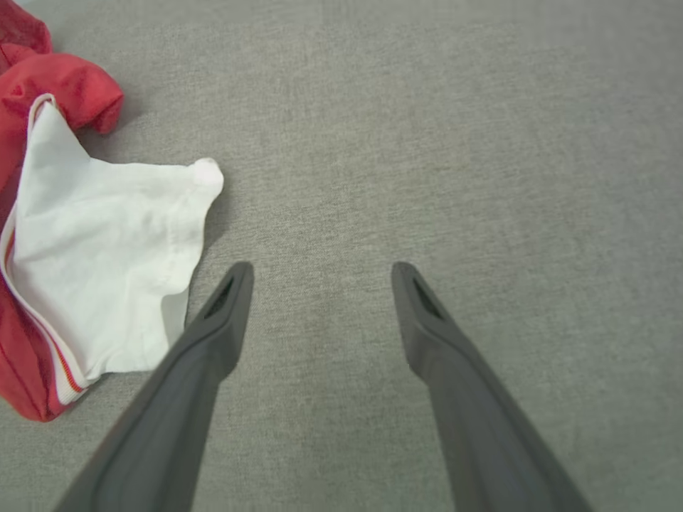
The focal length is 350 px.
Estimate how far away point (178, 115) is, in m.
0.215
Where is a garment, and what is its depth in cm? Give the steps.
Pixel: (101, 242)
Edges: (57, 396), (122, 164)
Span in pixels = sqrt((122 - 57)^2 + (396 - 164)^2) = 241 px
Physical span: about 12.2 cm
Distance from the camera = focal length * physical span / span in pixels = 350 * 12.2 / 241 = 17.7 cm
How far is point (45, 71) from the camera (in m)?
0.192
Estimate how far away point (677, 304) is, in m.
0.142
